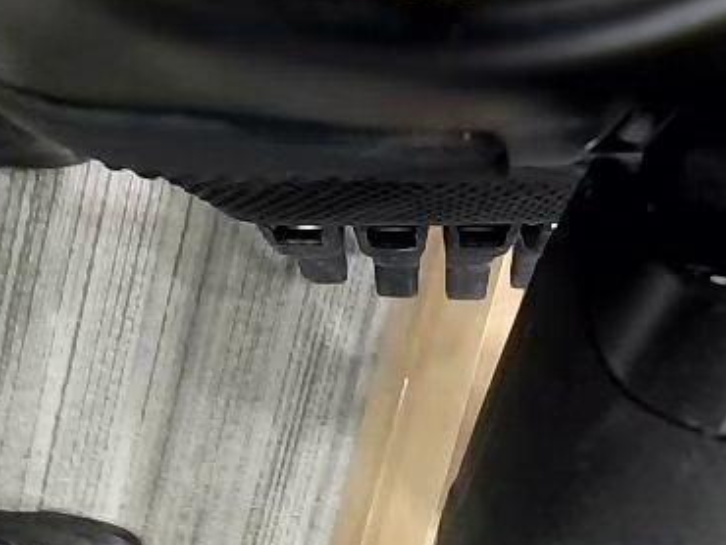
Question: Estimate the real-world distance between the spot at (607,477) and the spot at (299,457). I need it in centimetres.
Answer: About 56.7cm

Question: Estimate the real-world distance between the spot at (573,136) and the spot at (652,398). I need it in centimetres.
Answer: About 3.3cm

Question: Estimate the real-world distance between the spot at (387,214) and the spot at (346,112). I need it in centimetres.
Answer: About 4.1cm

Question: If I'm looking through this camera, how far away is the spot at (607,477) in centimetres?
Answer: About 7.4cm

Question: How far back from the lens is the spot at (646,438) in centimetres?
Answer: About 7.0cm

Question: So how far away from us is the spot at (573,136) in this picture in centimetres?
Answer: About 6.5cm

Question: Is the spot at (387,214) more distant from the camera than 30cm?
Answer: No

